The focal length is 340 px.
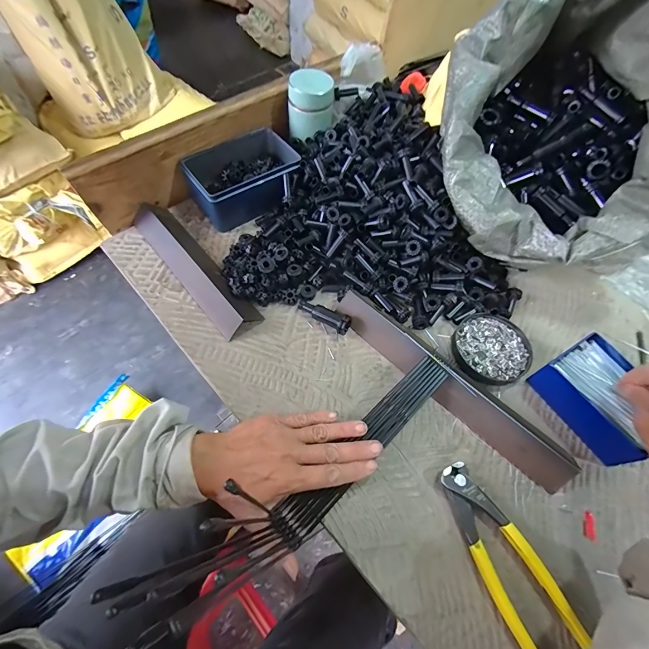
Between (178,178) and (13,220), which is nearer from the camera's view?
(178,178)

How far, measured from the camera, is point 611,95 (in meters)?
0.444

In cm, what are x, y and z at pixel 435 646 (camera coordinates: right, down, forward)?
(8.6, 25.0, 26.3)

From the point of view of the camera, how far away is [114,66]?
1356mm

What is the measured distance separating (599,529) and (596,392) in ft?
0.408

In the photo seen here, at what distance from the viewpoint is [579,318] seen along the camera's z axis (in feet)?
1.423

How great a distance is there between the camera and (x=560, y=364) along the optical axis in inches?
14.10

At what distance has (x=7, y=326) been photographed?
1.476 metres

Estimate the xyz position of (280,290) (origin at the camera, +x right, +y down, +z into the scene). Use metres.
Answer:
(-0.054, -0.042, 0.417)

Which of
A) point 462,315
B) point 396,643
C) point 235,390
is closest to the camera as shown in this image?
point 235,390

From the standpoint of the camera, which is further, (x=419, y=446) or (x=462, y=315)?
(x=462, y=315)

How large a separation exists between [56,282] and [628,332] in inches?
77.14

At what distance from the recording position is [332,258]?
433 mm

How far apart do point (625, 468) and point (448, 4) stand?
0.795m

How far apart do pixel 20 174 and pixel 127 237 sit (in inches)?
50.46

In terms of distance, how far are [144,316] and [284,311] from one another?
1179 millimetres

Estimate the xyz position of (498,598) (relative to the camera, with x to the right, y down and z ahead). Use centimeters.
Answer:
(14.1, 22.2, 27.5)

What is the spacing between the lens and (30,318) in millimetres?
1501

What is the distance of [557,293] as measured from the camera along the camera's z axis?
45.5cm

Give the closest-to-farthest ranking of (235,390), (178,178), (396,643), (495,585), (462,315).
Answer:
(495,585) < (235,390) < (462,315) < (178,178) < (396,643)

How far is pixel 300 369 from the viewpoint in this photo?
37.8 cm

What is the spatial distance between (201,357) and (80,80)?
5.329 feet

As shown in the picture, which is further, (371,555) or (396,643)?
(396,643)
